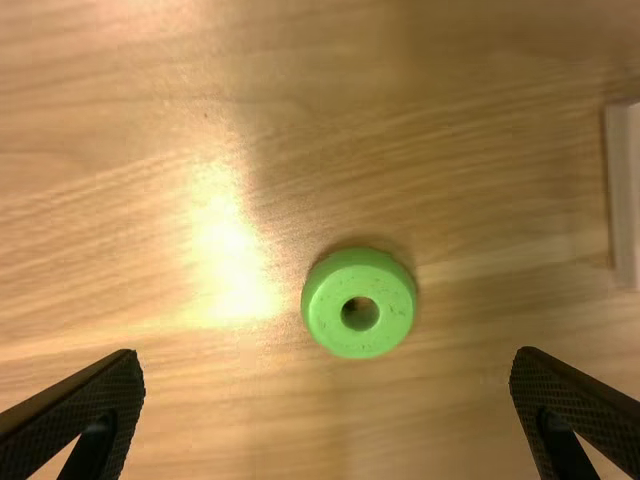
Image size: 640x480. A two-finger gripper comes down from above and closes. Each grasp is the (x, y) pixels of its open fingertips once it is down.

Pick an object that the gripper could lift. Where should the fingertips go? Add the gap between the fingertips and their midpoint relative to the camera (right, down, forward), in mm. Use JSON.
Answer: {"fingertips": [[280, 307], [431, 280]], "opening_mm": 73, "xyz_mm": [15, 27, 188]}

